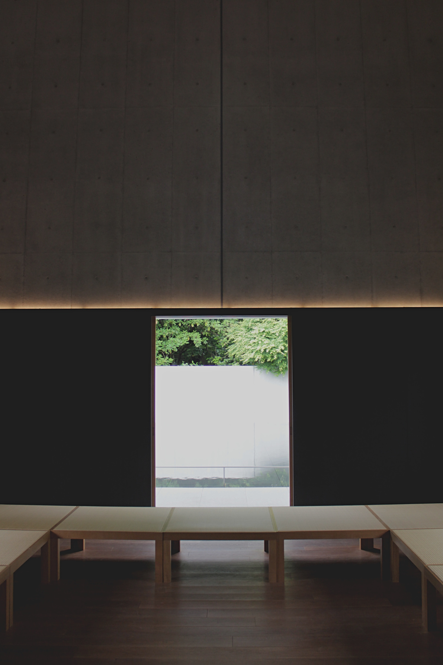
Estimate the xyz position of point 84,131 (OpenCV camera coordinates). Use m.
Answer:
(-1.63, -2.38, 5.38)

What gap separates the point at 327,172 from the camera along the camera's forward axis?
17.5 ft

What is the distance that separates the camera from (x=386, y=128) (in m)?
5.39

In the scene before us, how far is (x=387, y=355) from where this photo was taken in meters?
5.23

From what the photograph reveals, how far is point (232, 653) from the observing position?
9.14ft

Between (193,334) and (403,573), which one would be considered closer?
(403,573)

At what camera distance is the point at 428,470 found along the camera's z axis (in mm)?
5117

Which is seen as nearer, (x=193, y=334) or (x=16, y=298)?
(x=16, y=298)

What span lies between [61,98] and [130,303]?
260 centimetres

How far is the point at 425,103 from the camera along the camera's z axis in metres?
5.41

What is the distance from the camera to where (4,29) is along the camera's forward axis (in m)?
5.48

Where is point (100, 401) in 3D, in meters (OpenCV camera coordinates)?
(-1.38, 0.79, 5.18)

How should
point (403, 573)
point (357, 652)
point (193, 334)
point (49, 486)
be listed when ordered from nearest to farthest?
point (357, 652) < point (403, 573) < point (49, 486) < point (193, 334)

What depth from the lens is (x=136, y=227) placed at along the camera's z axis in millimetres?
5301

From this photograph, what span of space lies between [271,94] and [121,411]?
4121 mm

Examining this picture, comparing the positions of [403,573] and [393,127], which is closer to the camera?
[403,573]

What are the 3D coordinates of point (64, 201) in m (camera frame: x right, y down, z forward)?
(-1.84, -1.53, 5.34)

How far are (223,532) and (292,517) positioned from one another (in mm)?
712

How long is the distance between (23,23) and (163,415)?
5021mm

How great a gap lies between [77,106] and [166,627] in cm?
540

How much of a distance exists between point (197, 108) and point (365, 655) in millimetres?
5433

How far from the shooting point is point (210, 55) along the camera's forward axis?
540 centimetres

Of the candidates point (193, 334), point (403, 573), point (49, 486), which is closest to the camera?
point (403, 573)
